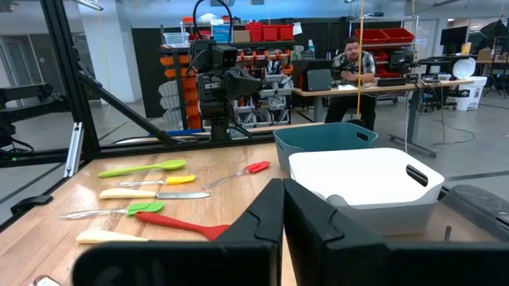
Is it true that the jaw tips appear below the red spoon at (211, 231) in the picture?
no
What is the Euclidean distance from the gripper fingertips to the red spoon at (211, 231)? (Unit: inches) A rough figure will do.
12 inches
